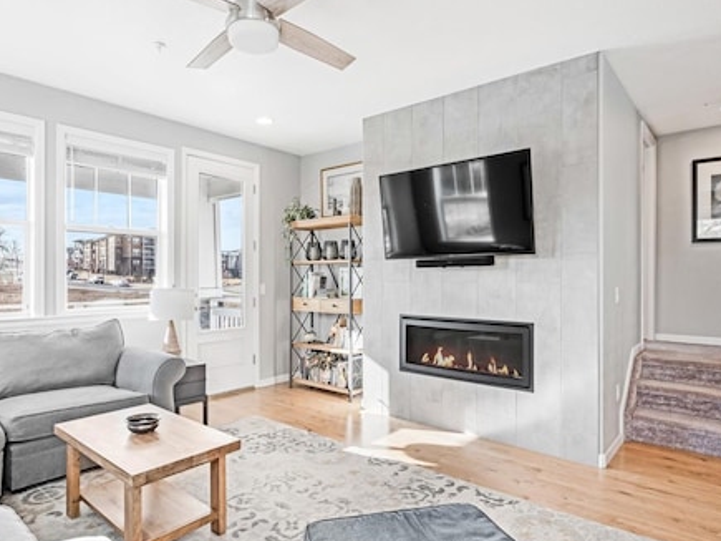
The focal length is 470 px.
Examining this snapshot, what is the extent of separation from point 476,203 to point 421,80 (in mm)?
977

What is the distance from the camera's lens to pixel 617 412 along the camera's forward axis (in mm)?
3477

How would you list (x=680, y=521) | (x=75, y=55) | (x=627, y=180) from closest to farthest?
(x=680, y=521) < (x=75, y=55) < (x=627, y=180)

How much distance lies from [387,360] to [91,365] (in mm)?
2304

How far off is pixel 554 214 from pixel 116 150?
138 inches

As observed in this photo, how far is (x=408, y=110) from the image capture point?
403 centimetres

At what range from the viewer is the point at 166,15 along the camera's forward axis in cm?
258

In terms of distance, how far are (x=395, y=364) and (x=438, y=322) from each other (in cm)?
58

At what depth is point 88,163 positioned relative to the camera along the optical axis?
12.5ft

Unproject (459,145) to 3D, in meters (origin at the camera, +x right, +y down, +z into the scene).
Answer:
(0.76, -0.96, 3.71)

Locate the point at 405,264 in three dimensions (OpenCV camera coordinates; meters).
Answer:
(0.38, -0.05, 4.06)

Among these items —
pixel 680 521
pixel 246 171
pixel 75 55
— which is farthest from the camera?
pixel 246 171

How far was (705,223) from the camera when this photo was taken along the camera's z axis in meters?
4.76

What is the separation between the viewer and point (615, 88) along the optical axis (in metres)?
3.37

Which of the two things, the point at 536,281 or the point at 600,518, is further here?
the point at 536,281

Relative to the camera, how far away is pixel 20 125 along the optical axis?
11.1 feet

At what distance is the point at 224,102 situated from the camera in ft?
12.6

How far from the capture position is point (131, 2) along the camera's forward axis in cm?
245

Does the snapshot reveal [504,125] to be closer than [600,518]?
No

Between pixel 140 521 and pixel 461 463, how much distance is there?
6.53 ft

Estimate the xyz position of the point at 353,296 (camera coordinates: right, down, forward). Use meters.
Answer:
(-0.07, 0.26, 4.76)

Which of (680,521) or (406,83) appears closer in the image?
(680,521)

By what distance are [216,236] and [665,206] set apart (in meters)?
4.59
